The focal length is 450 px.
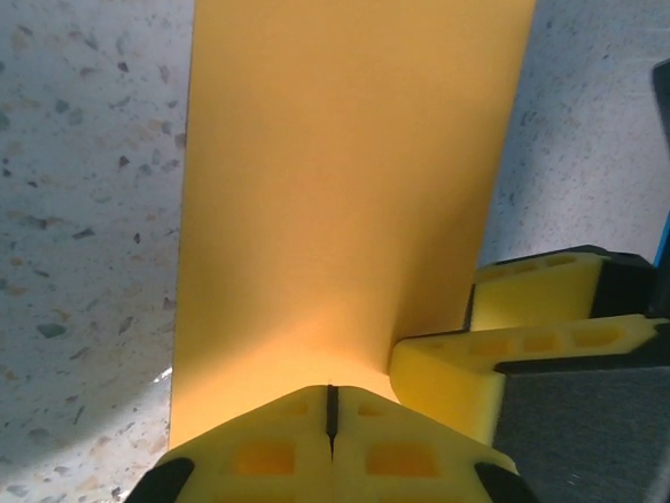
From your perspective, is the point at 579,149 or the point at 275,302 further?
the point at 579,149

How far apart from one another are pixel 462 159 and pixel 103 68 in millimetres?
98

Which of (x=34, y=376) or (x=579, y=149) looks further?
(x=579, y=149)

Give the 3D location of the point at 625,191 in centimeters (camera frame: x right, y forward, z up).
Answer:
(21.1, 32.4, 4.4)

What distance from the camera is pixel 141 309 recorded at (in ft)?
0.285

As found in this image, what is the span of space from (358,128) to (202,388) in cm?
7.2

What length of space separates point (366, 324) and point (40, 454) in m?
0.081

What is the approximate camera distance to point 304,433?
7.1cm

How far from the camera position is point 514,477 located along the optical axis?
0.060 meters

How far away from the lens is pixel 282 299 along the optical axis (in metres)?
0.110

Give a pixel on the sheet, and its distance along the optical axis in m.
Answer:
(349, 167), 0.111 m

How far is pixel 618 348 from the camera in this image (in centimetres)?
9.4

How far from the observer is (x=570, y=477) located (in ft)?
0.313

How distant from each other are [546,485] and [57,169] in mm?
114

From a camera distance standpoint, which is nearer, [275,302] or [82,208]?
[82,208]

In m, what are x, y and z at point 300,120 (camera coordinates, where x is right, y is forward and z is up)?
(-0.008, 0.099, 0.029)

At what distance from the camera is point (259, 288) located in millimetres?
105

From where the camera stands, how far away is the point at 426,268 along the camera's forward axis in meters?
0.136
